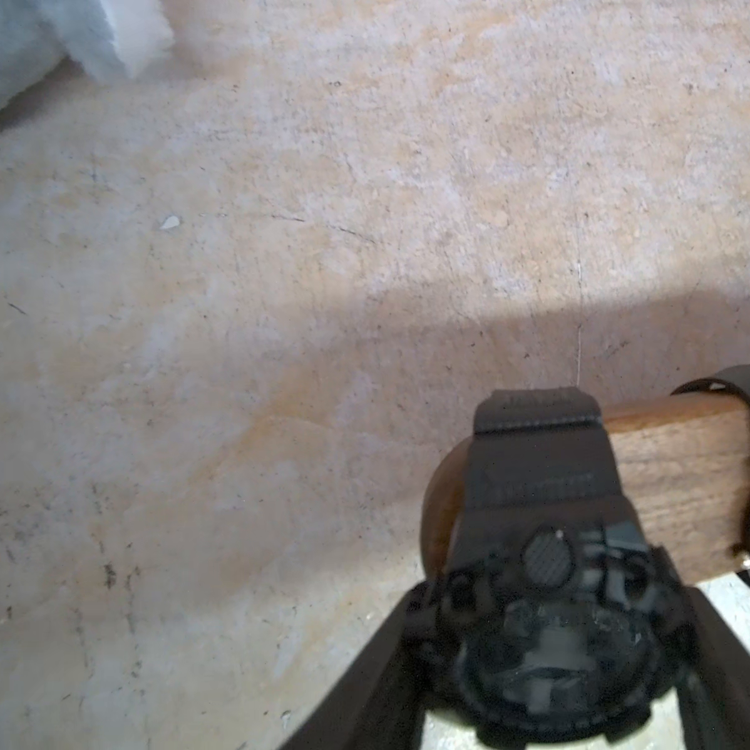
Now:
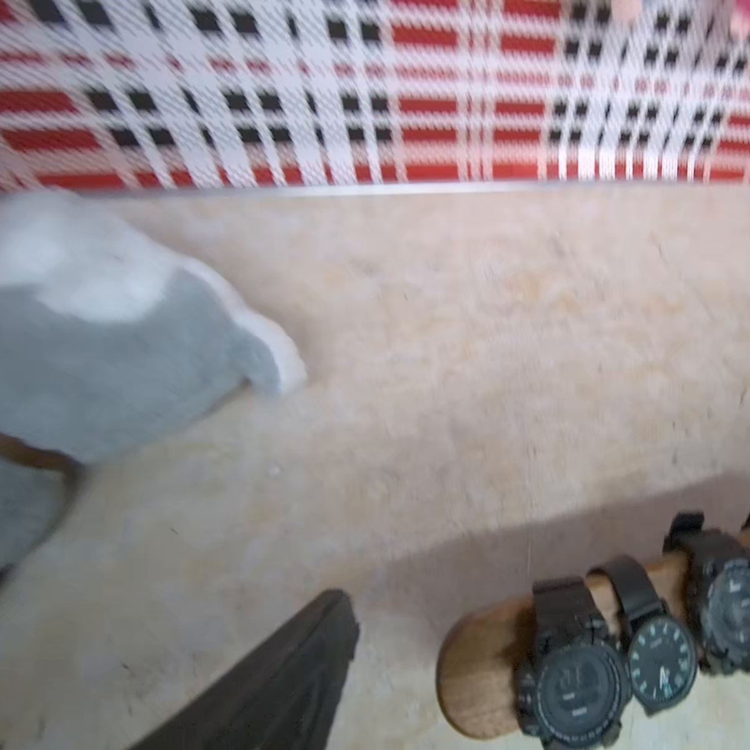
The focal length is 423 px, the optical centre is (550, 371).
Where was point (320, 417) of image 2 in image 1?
[235, 138]
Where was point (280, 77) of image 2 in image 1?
out of view
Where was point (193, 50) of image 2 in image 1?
out of view
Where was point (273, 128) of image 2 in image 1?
out of view
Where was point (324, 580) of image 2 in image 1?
[275, 390]
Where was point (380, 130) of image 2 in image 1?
out of view
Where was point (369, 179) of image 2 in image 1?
out of view
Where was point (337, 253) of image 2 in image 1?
out of view
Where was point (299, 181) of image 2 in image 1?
out of view
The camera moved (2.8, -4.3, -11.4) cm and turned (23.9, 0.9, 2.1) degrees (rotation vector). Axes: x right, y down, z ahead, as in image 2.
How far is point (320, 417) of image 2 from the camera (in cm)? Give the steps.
Match in image 1: (235, 138)
Lens distortion: small, but non-square pixels can throw off triangulation
Depth ≈ 33.5 cm
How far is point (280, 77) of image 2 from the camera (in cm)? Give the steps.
Match in image 1: out of view, so can't triangulate
Depth ≈ 43.1 cm
